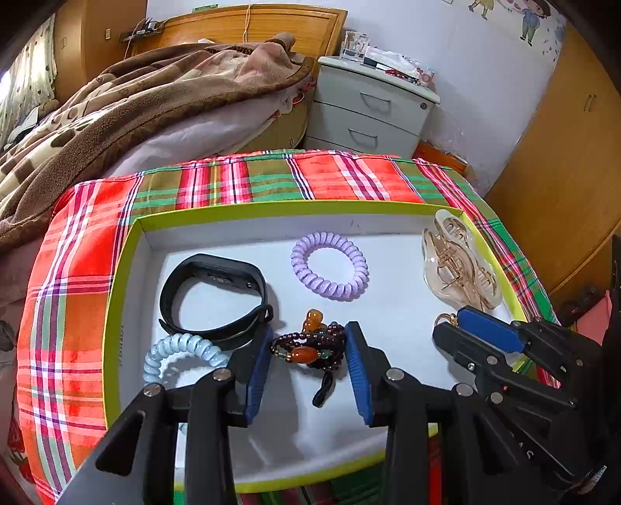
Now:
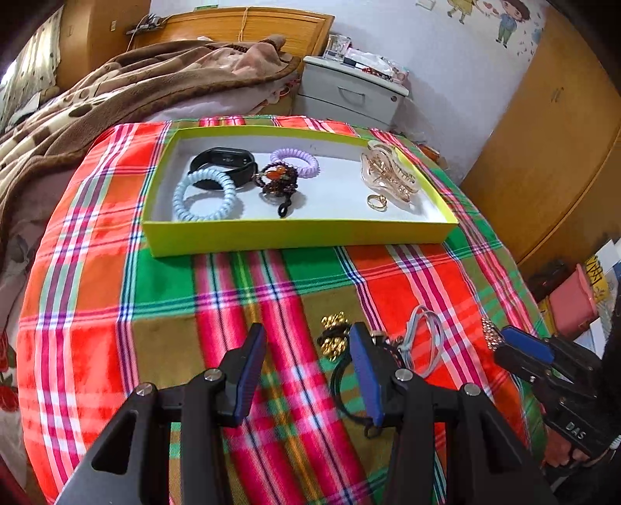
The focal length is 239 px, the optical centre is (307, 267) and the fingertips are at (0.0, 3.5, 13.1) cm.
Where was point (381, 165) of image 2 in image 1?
[458, 265]
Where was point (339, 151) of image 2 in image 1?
[391, 225]
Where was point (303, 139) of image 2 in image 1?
[341, 215]
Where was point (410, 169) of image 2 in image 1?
[486, 258]
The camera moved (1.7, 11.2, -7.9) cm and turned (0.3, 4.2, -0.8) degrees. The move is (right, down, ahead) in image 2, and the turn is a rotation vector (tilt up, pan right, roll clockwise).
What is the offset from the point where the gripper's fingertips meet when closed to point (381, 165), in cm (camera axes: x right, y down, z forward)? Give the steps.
Same point in image 1: (458, 265)
Lens distortion: too large to triangulate
Estimated depth ≈ 23.5 cm
Right of the camera ≈ 8.1 cm
Down from the camera ≈ -11.1 cm
Offset = (right, down, depth) - fingertips = (8.1, -11.1, 23.5) - (0.0, 3.5, 13.1) = (8.1, -14.6, 10.4) cm
Between the fingers? no
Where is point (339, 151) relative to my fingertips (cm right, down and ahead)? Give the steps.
Same point in image 1: (391, 225)
Lens distortion: too large to triangulate
Estimated depth ≈ 27.3 cm
Right of the camera ≈ 4.1 cm
Down from the camera ≈ -14.5 cm
Offset = (right, down, depth) - fingertips = (4.1, -14.5, 27.3) - (0.0, 3.5, 13.1) = (4.1, -18.0, 14.2) cm
Between the fingers? no
